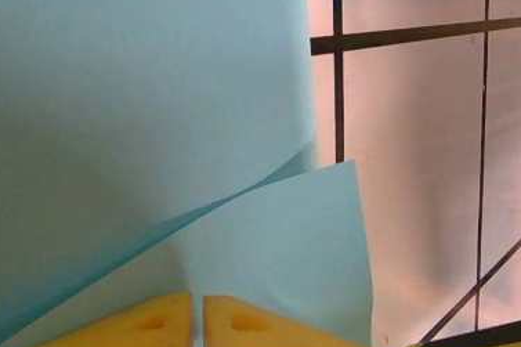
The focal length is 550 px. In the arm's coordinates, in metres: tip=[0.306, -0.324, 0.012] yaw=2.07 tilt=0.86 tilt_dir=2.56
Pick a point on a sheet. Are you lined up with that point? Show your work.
Sheet: at (25, 64)
Where the gripper would land if it went straight down: (173, 311)
Gap right in the image: about -0.028 m
Gap up in the image: about 0.043 m
Image right, in the arm's axes = (cos(yaw), sin(yaw)) = (cos(2.07), sin(2.07)) = (-0.479, 0.878)
Image up, in the arm's axes = (-sin(yaw), cos(yaw)) = (-0.878, -0.479)
Move = gap right * image right + gap up * image up = -0.028 * (-0.479, 0.878) + 0.043 * (-0.878, -0.479) = (-0.024, -0.045) m
Goal = tip + move = (0.306, -0.324) + (-0.024, -0.045) = (0.282, -0.369) m
Length of the move = sqrt((-0.024)^2 + (-0.045)^2) = 0.051 m
Lined up (within 0.02 m)? 0.051 >= 0.02, so no
